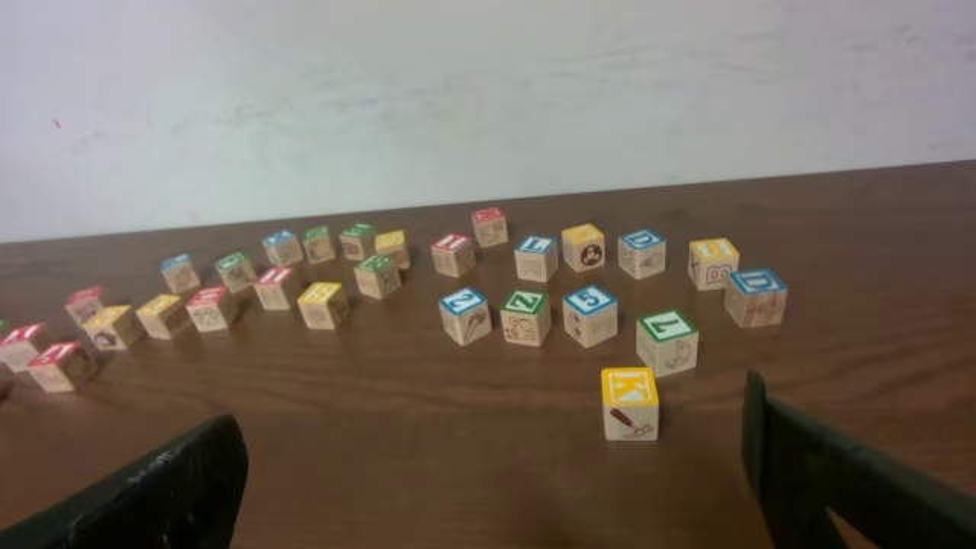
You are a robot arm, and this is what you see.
From the camera's view, does the yellow block near [629, 386] add to the count of things on the gripper's left side?
No.
If this photo were flipped vertically, which side would the blue-faced cube near [757, 288] be on, right or left?
Right.
